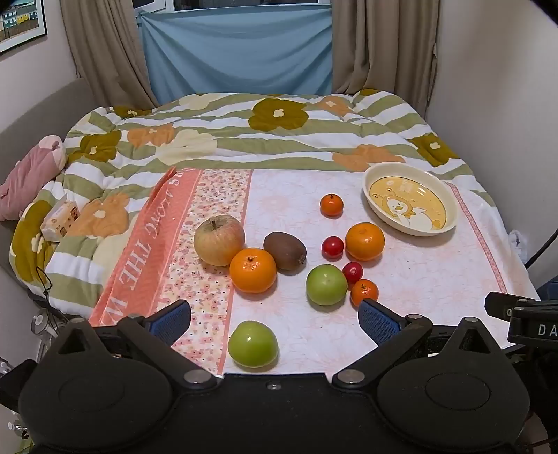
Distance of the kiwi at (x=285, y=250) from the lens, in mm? 346 mm from the camera.
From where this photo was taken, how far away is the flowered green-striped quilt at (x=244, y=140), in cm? The flowered green-striped quilt at (x=244, y=140) sits about 91.6 cm away.
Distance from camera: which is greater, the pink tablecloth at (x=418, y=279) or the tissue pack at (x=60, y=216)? The tissue pack is farther.
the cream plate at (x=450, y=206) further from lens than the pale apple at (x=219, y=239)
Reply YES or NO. YES
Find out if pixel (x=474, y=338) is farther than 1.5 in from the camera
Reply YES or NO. YES
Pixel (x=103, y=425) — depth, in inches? Around 1.4 in.
